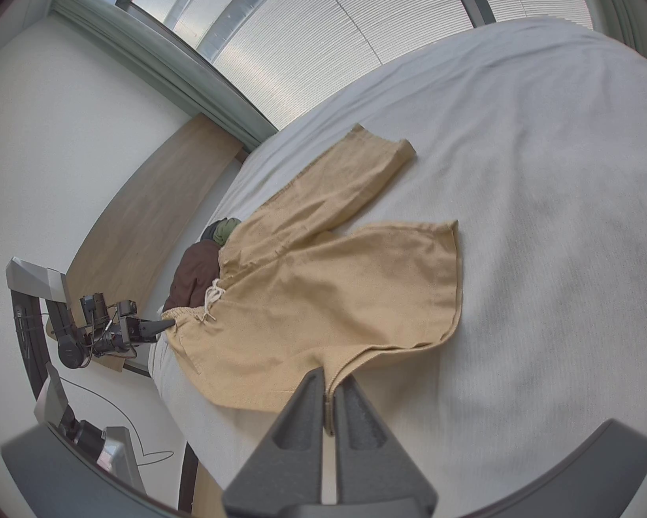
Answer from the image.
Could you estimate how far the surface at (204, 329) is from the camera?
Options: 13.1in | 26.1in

13.1in

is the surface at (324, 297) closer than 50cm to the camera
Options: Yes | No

Yes

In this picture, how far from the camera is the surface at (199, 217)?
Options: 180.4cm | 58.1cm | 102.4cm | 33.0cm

102.4cm

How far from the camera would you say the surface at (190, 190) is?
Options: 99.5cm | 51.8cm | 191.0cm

99.5cm

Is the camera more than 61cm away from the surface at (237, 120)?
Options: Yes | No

Yes

